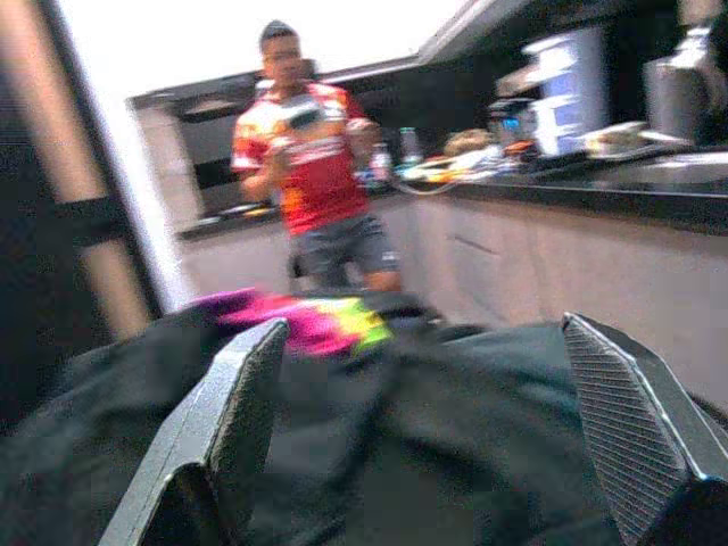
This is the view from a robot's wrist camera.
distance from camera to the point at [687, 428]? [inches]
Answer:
2.8 inches
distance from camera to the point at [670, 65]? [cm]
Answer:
111.0 centimetres
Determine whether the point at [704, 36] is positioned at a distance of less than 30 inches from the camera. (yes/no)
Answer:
No
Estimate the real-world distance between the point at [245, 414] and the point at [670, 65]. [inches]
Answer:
53.8 inches
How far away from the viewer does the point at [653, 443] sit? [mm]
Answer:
74 millimetres
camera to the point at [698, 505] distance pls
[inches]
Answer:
2.7 inches
